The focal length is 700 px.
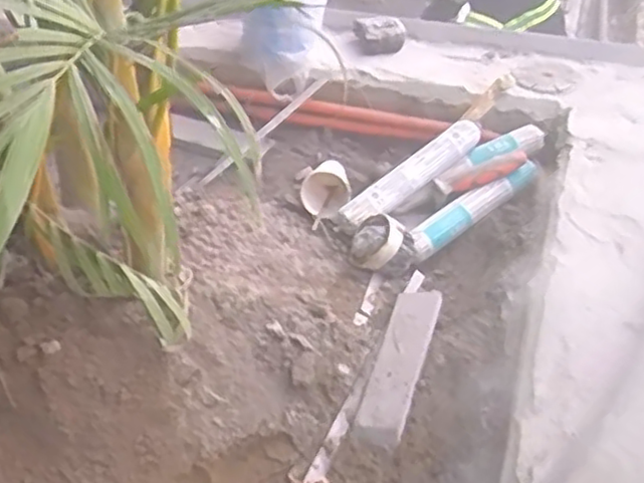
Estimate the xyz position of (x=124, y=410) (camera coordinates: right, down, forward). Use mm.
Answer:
(-203, 173, 711)

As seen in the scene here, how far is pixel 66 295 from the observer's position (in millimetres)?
720

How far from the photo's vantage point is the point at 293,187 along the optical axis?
49.72 inches

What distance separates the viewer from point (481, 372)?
83.8 centimetres

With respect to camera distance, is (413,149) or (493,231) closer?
(493,231)

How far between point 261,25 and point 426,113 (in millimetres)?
333

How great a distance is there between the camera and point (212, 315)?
2.629 feet

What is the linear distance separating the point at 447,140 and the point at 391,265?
9.60 inches

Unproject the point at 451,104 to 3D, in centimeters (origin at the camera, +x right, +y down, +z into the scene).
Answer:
(22.6, -23.9, 123.6)

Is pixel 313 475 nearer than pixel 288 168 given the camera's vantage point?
Yes

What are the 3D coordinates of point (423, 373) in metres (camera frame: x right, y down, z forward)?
(0.128, 0.166, 0.886)

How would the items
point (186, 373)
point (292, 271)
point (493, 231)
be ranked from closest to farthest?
point (186, 373) → point (292, 271) → point (493, 231)

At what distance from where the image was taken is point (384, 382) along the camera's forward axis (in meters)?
0.87

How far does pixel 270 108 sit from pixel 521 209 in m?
0.50

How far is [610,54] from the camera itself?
1.31 meters

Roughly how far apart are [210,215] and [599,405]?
1.792 ft

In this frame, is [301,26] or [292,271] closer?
[292,271]

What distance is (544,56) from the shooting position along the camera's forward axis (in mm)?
1317

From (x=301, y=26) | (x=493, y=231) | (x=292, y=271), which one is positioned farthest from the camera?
(x=301, y=26)

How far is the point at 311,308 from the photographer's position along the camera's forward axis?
91.5 cm

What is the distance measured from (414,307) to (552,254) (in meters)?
0.19

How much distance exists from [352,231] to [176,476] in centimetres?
50.4

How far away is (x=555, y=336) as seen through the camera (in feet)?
2.55
